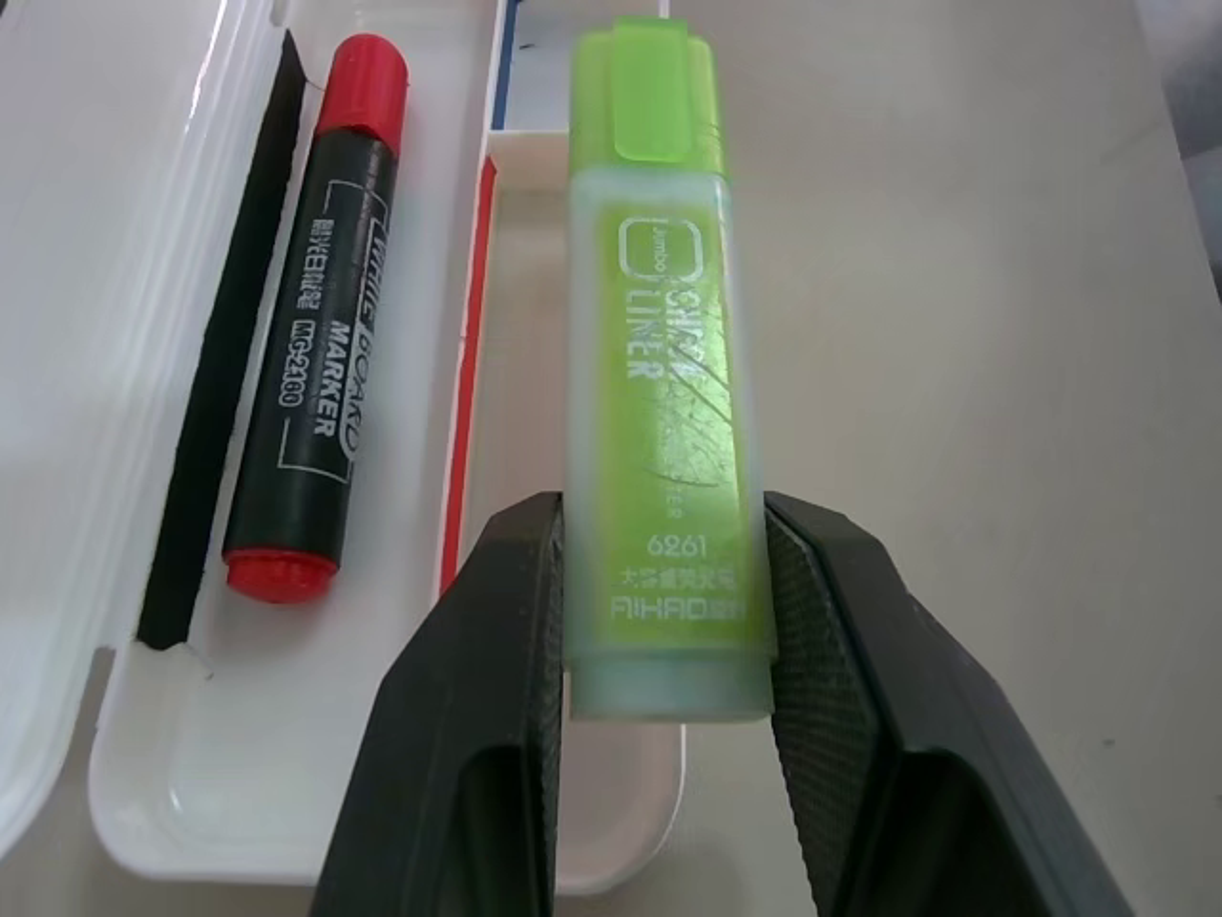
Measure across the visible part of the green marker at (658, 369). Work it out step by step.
Real span ≈ 2.2 cm
Opposite edges: (569, 369), (743, 369)
Span in the image = 743 − 569 = 174 px
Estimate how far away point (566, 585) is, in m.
0.088
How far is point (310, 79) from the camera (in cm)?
17.1
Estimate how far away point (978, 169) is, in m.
0.159
